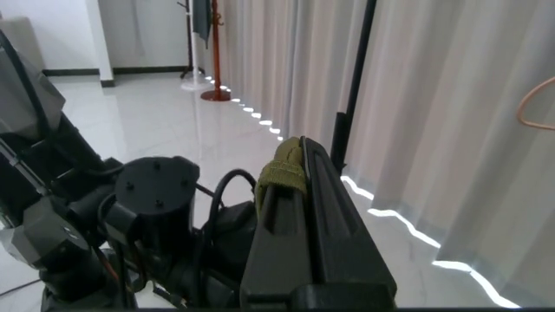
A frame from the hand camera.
Operator: is the surface at column 406, row 180 further away than 60 cm from cam
Robot: yes
Operator: The surface at column 324, row 127 further away than the surface at column 511, row 59?
Robot: yes
Operator: Determine whether the surface at column 511, row 134 or the surface at column 422, row 198 is closer to the camera. Reply in plain English.
Robot: The surface at column 511, row 134 is closest.
